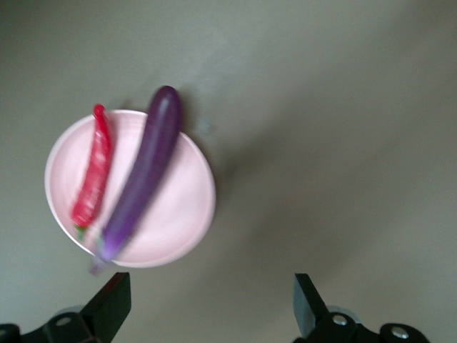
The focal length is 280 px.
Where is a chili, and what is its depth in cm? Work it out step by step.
Location: (93, 178)
Endpoints: (85, 171), (108, 176)
Apparent span = sqrt((108 - 85)^2 + (176 - 171)^2) = 24 px
Physical span ≈ 2.7 cm
Distance = focal length * physical span / apparent span = 280 * 2.7 / 24 = 31.5 cm
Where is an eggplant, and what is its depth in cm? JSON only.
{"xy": [143, 178], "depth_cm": 31.0}
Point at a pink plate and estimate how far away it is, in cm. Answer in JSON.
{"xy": [178, 214], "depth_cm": 36.8}
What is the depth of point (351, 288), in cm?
41.8
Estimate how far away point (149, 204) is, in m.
0.364
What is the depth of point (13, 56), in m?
0.312
